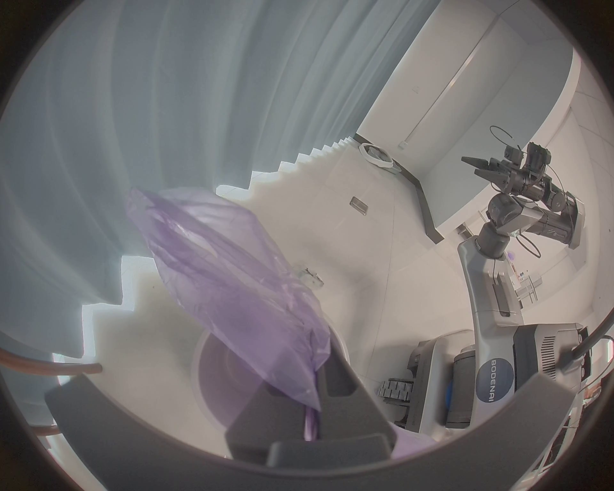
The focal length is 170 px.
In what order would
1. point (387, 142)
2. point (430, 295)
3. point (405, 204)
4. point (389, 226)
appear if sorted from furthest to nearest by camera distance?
1. point (387, 142)
2. point (405, 204)
3. point (389, 226)
4. point (430, 295)

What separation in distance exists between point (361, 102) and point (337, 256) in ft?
4.212

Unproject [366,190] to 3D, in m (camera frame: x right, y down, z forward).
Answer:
(0.428, -0.397, 1.111)

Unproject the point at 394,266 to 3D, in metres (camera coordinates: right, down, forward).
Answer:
(0.440, 0.106, 0.768)

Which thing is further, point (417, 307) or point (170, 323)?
point (417, 307)

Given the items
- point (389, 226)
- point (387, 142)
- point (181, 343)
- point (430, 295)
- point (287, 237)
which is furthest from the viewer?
point (387, 142)

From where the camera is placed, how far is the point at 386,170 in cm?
160.9

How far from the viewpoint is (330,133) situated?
1018mm

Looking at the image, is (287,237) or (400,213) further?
(400,213)

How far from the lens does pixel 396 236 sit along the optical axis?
92.3cm

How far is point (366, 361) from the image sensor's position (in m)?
0.461

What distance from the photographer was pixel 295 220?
702 millimetres

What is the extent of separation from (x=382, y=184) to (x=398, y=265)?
2.715ft

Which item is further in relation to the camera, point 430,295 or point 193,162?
point 430,295

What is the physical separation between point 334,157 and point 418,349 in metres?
1.330

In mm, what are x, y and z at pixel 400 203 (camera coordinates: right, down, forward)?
(781, -351, 1245)

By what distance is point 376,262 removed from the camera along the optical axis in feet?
2.405

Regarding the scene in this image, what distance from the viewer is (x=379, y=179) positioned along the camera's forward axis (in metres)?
1.352

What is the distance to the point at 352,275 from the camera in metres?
0.642

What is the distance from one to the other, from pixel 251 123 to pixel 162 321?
61.4cm

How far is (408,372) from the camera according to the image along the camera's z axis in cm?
48.1

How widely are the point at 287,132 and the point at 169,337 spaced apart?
2.700 feet

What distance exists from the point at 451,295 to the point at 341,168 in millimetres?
1186
